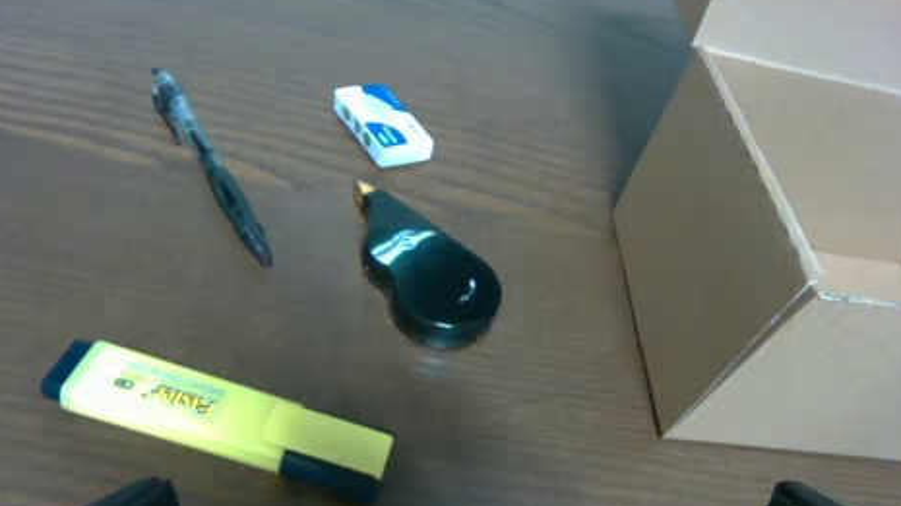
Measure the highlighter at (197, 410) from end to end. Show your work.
Real size ≈ 11.5 cm
Edge pixels: (55, 366), (384, 469)
Size in pixels = √((384 - 55)² + (469 - 366)²) = 345 px
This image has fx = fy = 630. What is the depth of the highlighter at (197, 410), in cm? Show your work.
Distance from the camera = focal length × real size / size in pixels = 630 × 11.5 / 345 = 21.0 cm
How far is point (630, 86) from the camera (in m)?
0.43
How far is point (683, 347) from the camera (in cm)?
24.7
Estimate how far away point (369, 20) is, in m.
0.41
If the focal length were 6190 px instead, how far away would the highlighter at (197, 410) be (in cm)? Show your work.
Distance from the camera = focal length × real size / size in pixels = 6190 × 11.5 / 345 = 206.3 cm
